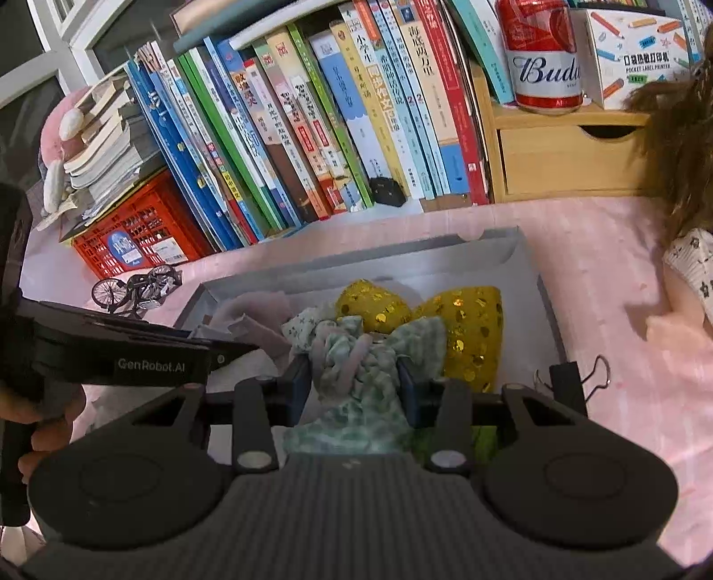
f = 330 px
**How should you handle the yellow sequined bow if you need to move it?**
Grip it gently near its middle so the sequins don't snag or come off.

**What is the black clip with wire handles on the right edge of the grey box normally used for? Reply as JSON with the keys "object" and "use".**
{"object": "binder clip", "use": "holding sheets of paper together"}

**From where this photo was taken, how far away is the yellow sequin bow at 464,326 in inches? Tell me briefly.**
Around 6.6 inches.

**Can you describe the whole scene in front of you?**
My black gripper is over a shallow grey box on a pink cloth, with bunched green patterned fabric between its jaws and a shiny yellow sequined bow behind it. A row of books stands at the back, with a red basket and a small model bike on the left. A red and white drink can and a white box sit on a wooden drawer unit at the right, and another black gripper arm reaches in from the left.

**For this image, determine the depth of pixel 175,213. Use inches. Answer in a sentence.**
The depth is 15.4 inches.

